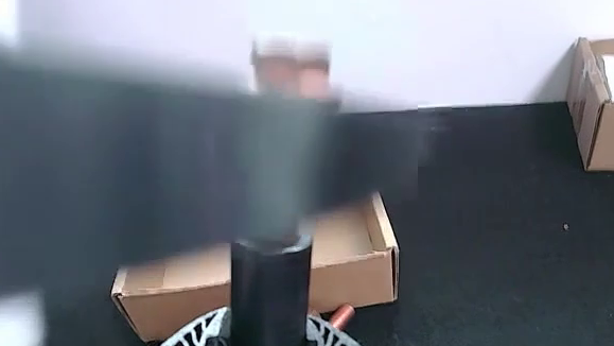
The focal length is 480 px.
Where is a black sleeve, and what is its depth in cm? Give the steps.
Pixel: (270, 305)
Edges: (231, 310), (307, 311)
Size in the image = √((307 − 231)² + (311 − 310)²) = 76 px
Physical size ≈ 1.9 cm
Depth = focal length × physical size / size in the image = 480 × 1.9 / 76 = 12.0 cm
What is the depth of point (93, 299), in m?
0.34
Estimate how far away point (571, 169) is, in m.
0.33
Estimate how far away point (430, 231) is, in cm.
31.5
